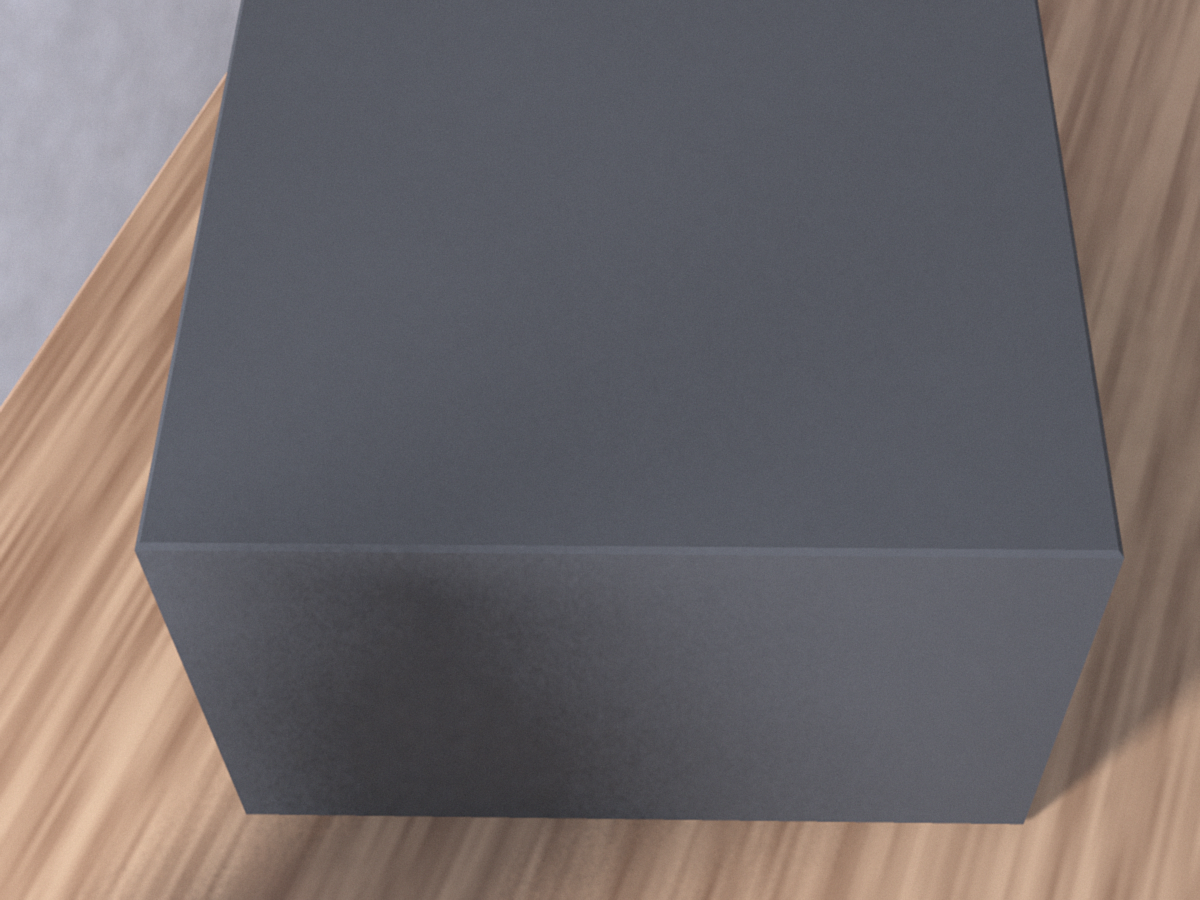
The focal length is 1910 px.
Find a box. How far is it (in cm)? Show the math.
Location: (634, 413)
Opposite edges: (161, 412), (1101, 412)
Size in the image = 1101 − 161 = 940 px
True size ≈ 13.4 cm
Distance = focal length × true size ÷ size in the image = 1910 × 13.4 ÷ 940 = 27.2 cm
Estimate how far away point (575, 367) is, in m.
0.277
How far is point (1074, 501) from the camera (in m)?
0.262
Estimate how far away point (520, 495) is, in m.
0.265
